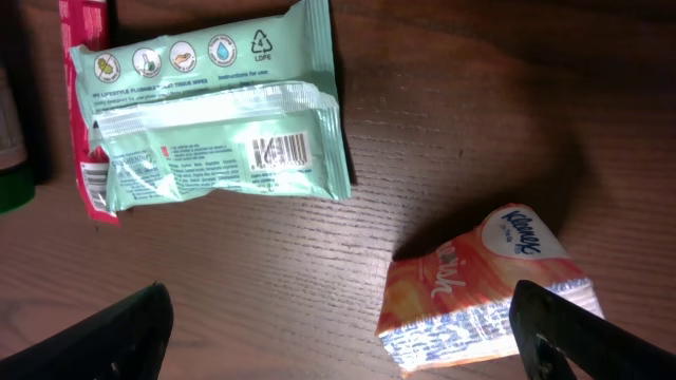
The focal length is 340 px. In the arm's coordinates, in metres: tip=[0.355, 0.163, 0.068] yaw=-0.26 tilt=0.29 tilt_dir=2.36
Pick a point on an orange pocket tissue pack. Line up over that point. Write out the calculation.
Orange pocket tissue pack: pixel (445, 328)
Going straight down, the gripper lands at: (375, 215)
Gap right in the picture ≈ 0.033 m
Gap up in the picture ≈ -0.019 m
Picture right, in the arm's axes = (cos(yaw), sin(yaw)) = (cos(-0.26), sin(-0.26)) = (0.966, -0.257)
Picture up, in the arm's axes = (-sin(yaw), cos(yaw)) = (0.257, 0.966)
Move = gap right × picture right + gap up × picture up = 0.033 × (0.966, -0.257) + (-0.019) × (0.257, 0.966) = (0.027, -0.027) m
New position = tip + move = (0.355, 0.163) + (0.027, -0.027) = (0.382, 0.136) m
Distance to move = √(0.027² + (-0.027)²) = 0.038 m
Lined up before moving (within 0.02 m)? 0.038 ≥ 0.02, so no
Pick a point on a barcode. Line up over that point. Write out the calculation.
Barcode: pixel (278, 152)
Going straight down, the gripper lands at: (375, 215)
Gap right in the picture ≈ -0.042 m
Gap up in the picture ≈ 0.032 m
Picture right, in the arm's axes = (cos(yaw), sin(yaw)) = (cos(-0.26), sin(-0.26)) = (0.966, -0.257)
Picture up, in the arm's axes = (-sin(yaw), cos(yaw)) = (0.257, 0.966)
Move = gap right × picture right + gap up × picture up = -0.042 × (0.966, -0.257) + 0.032 × (0.257, 0.966) = (-0.032, 0.042) m
New position = tip + move = (0.355, 0.163) + (-0.032, 0.042) = (0.323, 0.205) m
Distance to move = √((-0.032)² + 0.042²) = 0.053 m
Lined up before moving (within 0.02 m)? 0.053 ≥ 0.02, so no
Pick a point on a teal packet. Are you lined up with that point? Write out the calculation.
Teal packet: pixel (247, 140)
Going straight down, the gripper lands at: (375, 215)
Gap right in the picture ≈ -0.056 m
Gap up in the picture ≈ 0.038 m
Picture right, in the arm's axes = (cos(yaw), sin(yaw)) = (cos(-0.26), sin(-0.26)) = (0.966, -0.257)
Picture up, in the arm's axes = (-sin(yaw), cos(yaw)) = (0.257, 0.966)
Move = gap right × picture right + gap up × picture up = -0.056 × (0.966, -0.257) + 0.038 × (0.257, 0.966) = (-0.044, 0.051) m
New position = tip + move = (0.355, 0.163) + (-0.044, 0.051) = (0.311, 0.214) m
Distance to move = √((-0.044)² + 0.051²) = 0.067 m
Lined up (within 0.02 m)? 0.067 ≥ 0.02, so no
